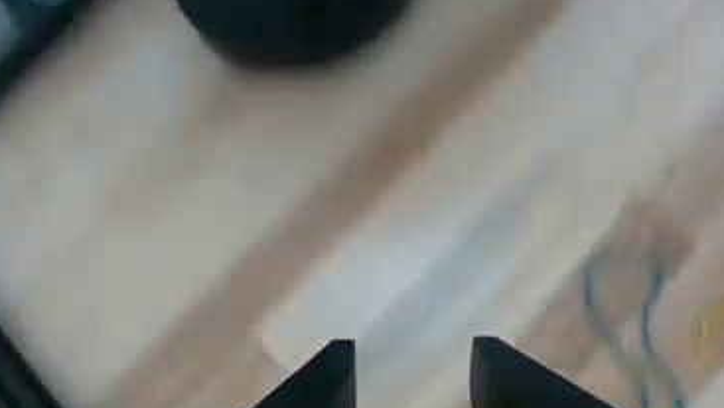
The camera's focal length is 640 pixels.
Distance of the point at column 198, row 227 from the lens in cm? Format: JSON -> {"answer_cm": 35.6}
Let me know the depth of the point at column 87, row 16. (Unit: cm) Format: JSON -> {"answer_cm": 41.1}
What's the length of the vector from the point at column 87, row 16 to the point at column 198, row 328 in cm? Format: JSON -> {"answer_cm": 21.5}
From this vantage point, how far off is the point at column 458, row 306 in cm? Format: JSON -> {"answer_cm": 31.6}
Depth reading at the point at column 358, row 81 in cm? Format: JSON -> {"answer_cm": 36.2}
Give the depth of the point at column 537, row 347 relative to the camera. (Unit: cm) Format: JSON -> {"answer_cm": 30.3}
